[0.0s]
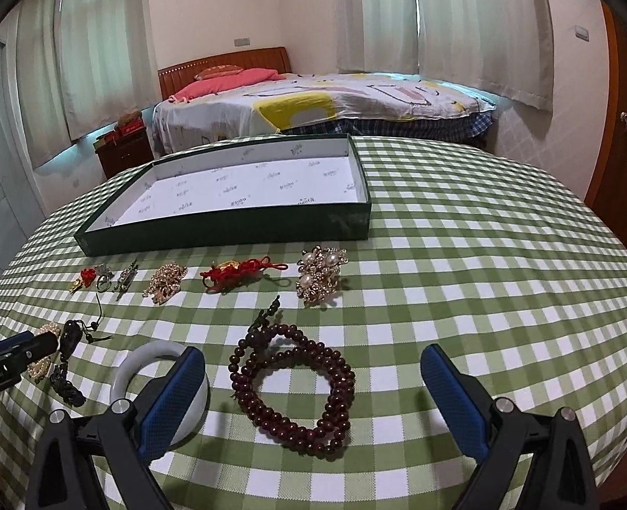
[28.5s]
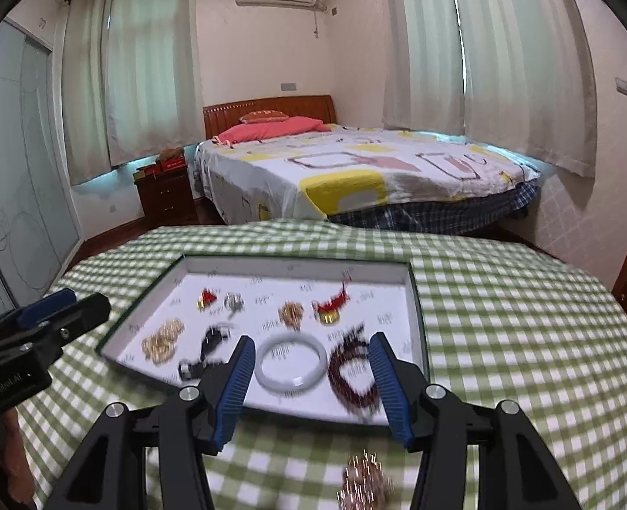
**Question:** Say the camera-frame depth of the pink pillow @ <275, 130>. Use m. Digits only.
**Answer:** 1.99

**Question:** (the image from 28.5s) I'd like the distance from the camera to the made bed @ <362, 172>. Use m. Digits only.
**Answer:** 0.62

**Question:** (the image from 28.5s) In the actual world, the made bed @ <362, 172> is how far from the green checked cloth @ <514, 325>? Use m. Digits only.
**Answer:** 0.48

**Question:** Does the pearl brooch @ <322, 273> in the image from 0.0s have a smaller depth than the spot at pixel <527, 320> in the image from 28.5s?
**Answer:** yes

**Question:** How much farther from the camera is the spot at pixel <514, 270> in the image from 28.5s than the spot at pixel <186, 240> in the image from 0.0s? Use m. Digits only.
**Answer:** 0.12

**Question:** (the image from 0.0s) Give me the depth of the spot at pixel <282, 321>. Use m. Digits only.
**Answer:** 0.16

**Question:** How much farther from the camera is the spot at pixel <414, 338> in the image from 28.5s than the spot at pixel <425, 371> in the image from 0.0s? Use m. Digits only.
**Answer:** 0.14

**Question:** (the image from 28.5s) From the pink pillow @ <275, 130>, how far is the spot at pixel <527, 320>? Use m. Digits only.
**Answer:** 2.13

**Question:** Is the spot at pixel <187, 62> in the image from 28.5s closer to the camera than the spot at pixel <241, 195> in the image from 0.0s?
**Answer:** no

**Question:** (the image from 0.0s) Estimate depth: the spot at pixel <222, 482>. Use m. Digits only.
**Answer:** 0.08

